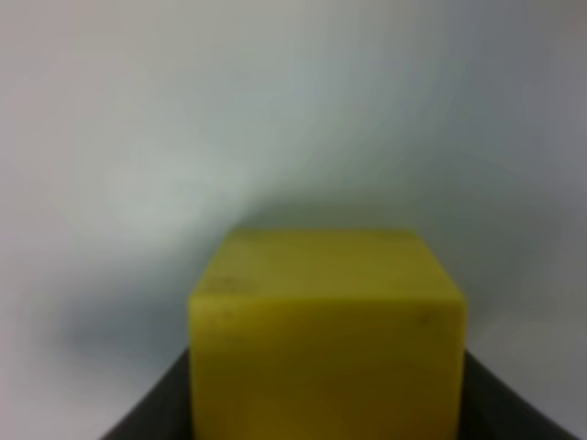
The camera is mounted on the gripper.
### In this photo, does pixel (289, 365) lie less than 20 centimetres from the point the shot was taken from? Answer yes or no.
Yes.

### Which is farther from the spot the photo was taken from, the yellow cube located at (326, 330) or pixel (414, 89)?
pixel (414, 89)

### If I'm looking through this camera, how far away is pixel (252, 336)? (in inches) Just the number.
3.4

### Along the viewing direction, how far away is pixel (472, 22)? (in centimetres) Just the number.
11.0

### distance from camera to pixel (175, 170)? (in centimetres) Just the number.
11.7

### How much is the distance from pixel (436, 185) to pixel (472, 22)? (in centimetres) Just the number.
3.3

